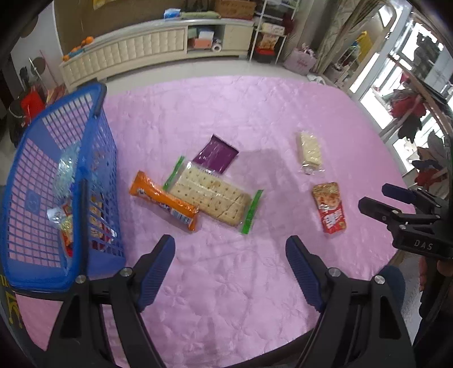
nearest pick (the pink quilted cloth, the purple packet) = The pink quilted cloth.
